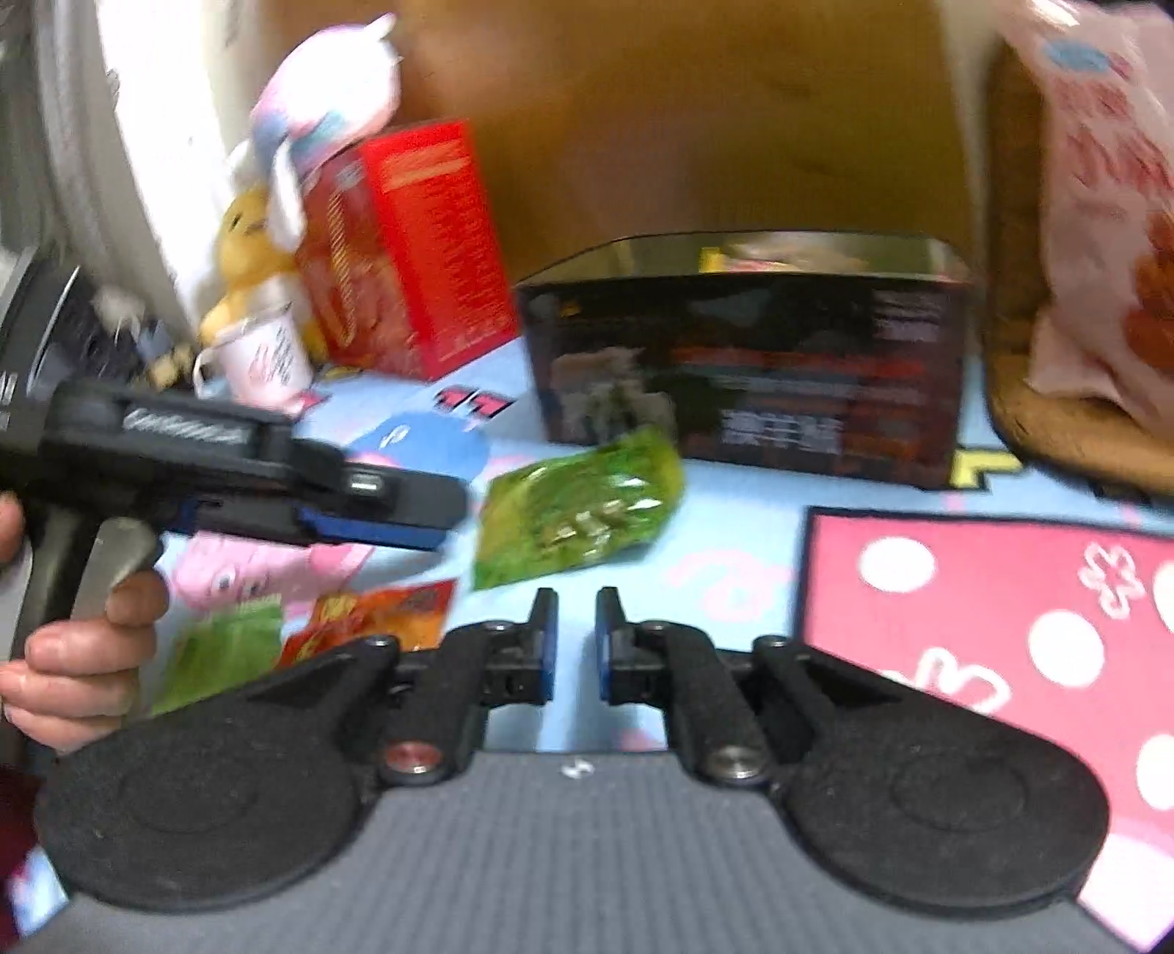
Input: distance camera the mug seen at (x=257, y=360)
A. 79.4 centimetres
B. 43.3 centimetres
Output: B
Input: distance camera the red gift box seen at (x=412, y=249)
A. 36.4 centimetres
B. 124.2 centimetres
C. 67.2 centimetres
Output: A
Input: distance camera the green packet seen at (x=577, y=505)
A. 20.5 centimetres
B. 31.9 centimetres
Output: A
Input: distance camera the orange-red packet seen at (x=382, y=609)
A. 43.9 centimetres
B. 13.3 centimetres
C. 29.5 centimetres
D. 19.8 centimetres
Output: D
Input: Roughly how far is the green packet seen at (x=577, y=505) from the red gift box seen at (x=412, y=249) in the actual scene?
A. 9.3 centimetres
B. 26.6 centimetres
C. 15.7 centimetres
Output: B
